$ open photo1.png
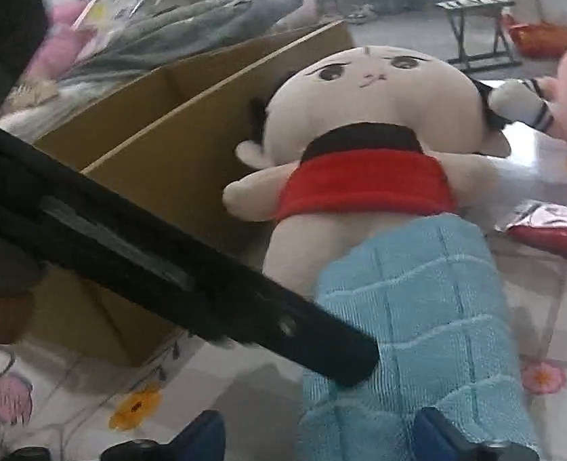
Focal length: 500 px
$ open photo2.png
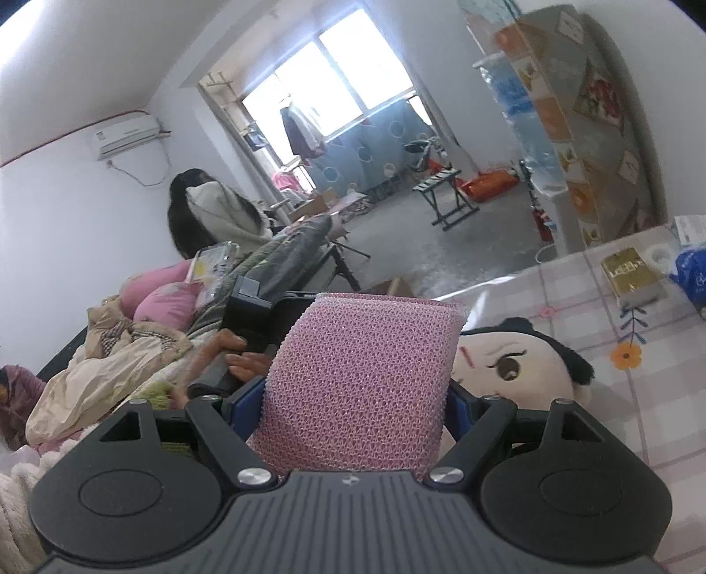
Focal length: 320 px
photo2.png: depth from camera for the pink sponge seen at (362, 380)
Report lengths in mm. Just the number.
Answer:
110
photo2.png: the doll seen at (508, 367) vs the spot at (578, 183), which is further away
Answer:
spot at (578, 183)
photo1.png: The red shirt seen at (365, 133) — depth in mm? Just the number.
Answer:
259
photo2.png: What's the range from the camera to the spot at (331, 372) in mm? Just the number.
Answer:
114
